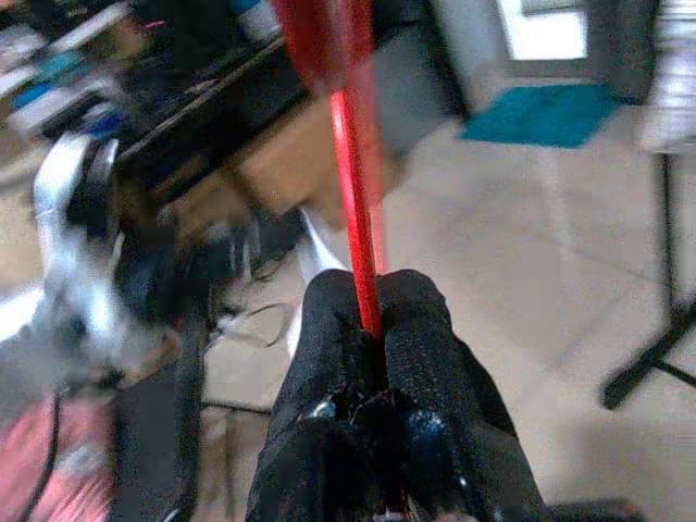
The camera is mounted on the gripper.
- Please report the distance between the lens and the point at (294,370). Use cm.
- 7.0 centimeters.
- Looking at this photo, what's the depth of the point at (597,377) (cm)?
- 89.5 centimeters, roughly.
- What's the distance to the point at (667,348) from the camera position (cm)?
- It's 87.3 centimeters away.
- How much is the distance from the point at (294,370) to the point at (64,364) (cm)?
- It comes to 21.9 centimeters.
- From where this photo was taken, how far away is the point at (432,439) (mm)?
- Around 60 millimeters.
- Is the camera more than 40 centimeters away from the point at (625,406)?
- yes
